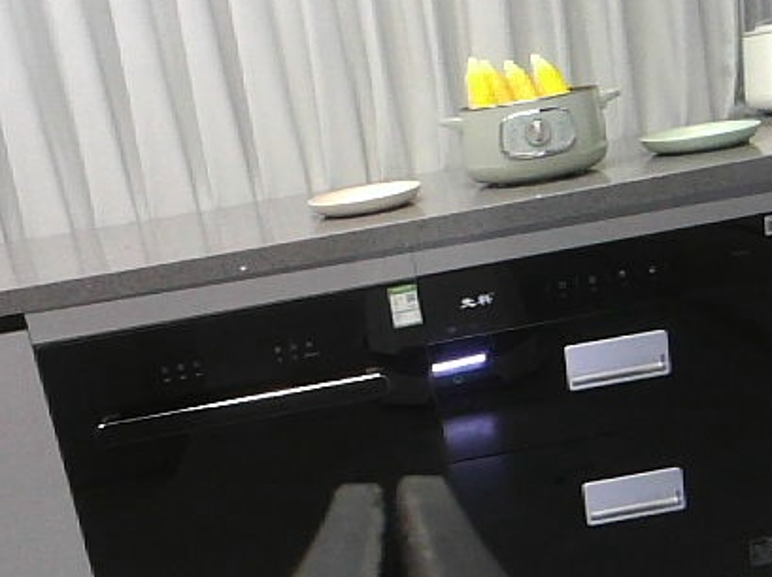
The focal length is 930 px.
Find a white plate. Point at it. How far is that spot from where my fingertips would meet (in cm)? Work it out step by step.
Where the fingertips would meet: pixel (388, 544), depth ≈ 12.0 cm
White plate: pixel (380, 197), depth ≈ 150.4 cm
Forward = object depth - fingertip depth = 150.4 - 12.0 = 138.4 cm
Right of the fingertips ≈ -1.0 cm
Down from the fingertips ≈ -21.5 cm
Total distance = sqrt(forward^2 + right^2 + down^2) = sqrt(138.4^2 + (-1.0)^2 + (-21.5)^2) = 140.1 cm
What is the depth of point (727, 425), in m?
1.526
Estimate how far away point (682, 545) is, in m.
1.579
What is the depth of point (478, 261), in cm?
143.2
